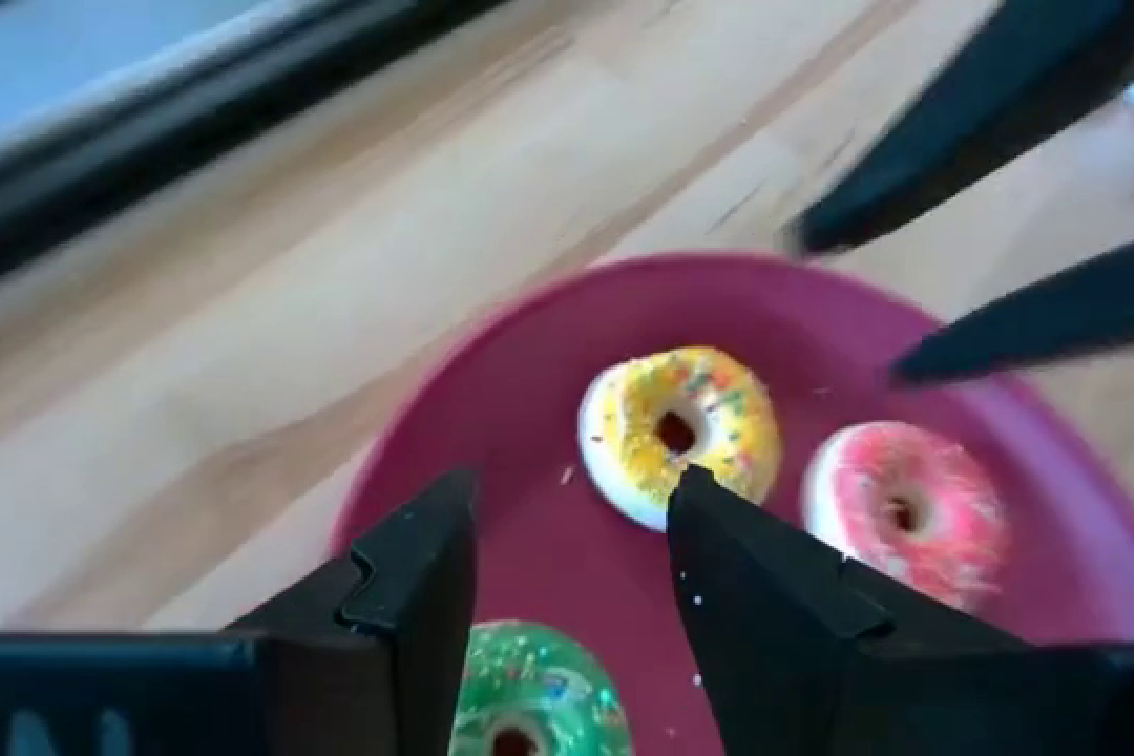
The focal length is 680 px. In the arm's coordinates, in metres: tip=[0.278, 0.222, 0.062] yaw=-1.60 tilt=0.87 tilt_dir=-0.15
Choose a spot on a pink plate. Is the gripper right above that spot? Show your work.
Pink plate: pixel (475, 389)
Where the gripper would land: (535, 583)
Gap right in the image ≈ -0.017 m
Gap up in the image ≈ 0.039 m
Image right, in the arm's axes = (cos(yaw), sin(yaw)) = (cos(-1.60), sin(-1.60)) = (-0.029, -1.000)
Image up, in the arm's axes = (-sin(yaw), cos(yaw)) = (1.000, -0.029)
Move = gap right × image right + gap up × image up = -0.017 × (-0.029, -1.000) + 0.039 × (1.000, -0.029) = (0.039, 0.016) m
New position = tip + move = (0.278, 0.222) + (0.039, 0.016) = (0.317, 0.238) m
Distance to move = √(0.039² + 0.016²) = 0.042 m
Lined up (within 0.02 m)? 0.042 ≥ 0.02, so no
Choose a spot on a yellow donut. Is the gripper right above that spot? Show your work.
Yellow donut: pixel (675, 429)
Where the gripper would land: (535, 583)
Gap right in the image ≈ 0.033 m
Gap up in the image ≈ 0.035 m
Image right, in the arm's axes = (cos(yaw), sin(yaw)) = (cos(-1.60), sin(-1.60)) = (-0.029, -1.000)
Image up, in the arm's axes = (-sin(yaw), cos(yaw)) = (1.000, -0.029)
Move = gap right × image right + gap up × image up = 0.033 × (-0.029, -1.000) + 0.035 × (1.000, -0.029) = (0.034, -0.034) m
New position = tip + move = (0.278, 0.222) + (0.034, -0.034) = (0.312, 0.188) m
Distance to move = √(0.034² + (-0.034)²) = 0.048 m
Lined up (within 0.02 m)? 0.048 ≥ 0.02, so no
